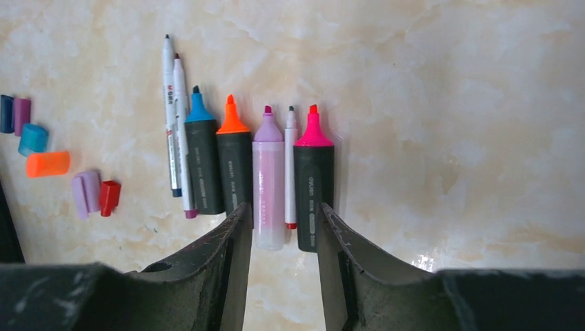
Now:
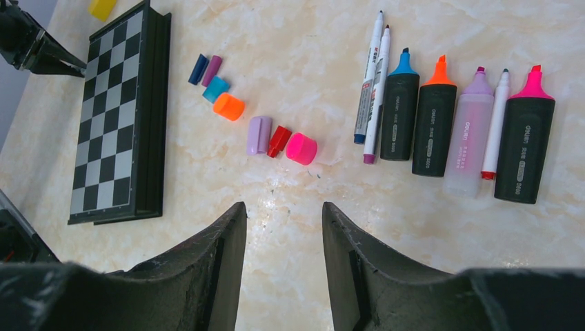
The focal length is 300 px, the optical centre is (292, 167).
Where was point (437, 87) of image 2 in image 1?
[228, 136]
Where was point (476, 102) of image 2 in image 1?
[265, 151]
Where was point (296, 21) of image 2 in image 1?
[90, 47]
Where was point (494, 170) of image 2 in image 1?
[294, 220]
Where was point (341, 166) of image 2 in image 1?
[172, 219]
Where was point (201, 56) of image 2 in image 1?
[4, 97]
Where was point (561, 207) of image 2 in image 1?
hidden
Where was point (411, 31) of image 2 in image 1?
[202, 58]
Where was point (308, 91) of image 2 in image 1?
[123, 136]
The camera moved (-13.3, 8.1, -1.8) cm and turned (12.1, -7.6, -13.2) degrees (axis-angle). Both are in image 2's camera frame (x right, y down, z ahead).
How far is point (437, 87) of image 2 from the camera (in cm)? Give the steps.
Same point in image 1: (228, 136)
Lens distortion: small
Corrected for the turn = (228, 136) rotated by (-12.1, 7.6, 13.2) degrees = (270, 190)
Disparity in x = 270 - 437 = -167 px
Pixels from centre = 270 - 292 = -22 px
Depth = (focal length · move right - pixels from centre · move ahead) / disparity = (300 · (-13.3) - (-22) · (-1.8)) / (-167) = (-3990 - 39.6) / (-167) = -4029.6 / (-167) = 24.1 cm
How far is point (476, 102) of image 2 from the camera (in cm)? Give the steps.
Same point in image 1: (265, 151)
Lens distortion: small
Corrected for the turn = (265, 151) rotated by (-12.1, 7.6, 13.2) degrees = (302, 213)
Disparity in x = 302 - 476 = -174 px
Pixels from centre = 302 - 292 = 10 px
Depth = (focal length · move right - pixels from centre · move ahead) / disparity = (300 · (-13.3) - 10 · (-1.8)) / (-174) = (-3990 - (-18)) / (-174) = -3972 / (-174) = 22.8 cm
